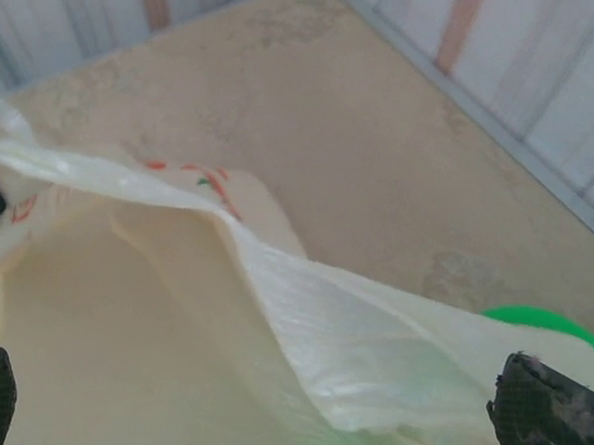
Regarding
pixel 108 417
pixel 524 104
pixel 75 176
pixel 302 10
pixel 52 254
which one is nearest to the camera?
pixel 75 176

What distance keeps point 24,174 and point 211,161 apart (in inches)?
14.15

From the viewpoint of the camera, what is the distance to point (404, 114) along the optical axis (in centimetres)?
59.9

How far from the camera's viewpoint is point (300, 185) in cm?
54.2

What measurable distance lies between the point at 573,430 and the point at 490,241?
0.46 m

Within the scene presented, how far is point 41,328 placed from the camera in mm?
456

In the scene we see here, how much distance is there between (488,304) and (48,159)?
411mm

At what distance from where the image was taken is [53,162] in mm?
196

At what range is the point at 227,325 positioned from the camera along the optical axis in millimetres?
469

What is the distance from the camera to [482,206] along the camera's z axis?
0.54 m

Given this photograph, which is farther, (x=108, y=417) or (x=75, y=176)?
(x=108, y=417)

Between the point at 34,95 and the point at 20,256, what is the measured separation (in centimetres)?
23.4

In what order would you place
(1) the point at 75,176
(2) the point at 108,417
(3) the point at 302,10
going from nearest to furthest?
(1) the point at 75,176
(2) the point at 108,417
(3) the point at 302,10

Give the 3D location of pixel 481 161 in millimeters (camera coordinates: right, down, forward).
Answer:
(202, -67, 566)

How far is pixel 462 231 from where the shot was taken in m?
0.52

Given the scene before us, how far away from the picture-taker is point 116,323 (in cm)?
46.8

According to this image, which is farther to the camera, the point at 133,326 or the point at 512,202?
the point at 512,202

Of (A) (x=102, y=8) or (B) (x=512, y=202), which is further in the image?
(A) (x=102, y=8)

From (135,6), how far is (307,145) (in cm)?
35.0

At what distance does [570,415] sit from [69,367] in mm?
453

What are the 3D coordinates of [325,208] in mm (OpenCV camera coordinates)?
(29, -15, 528)

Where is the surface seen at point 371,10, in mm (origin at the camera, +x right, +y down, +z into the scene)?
(104, -300, 710)

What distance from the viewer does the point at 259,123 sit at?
585 millimetres
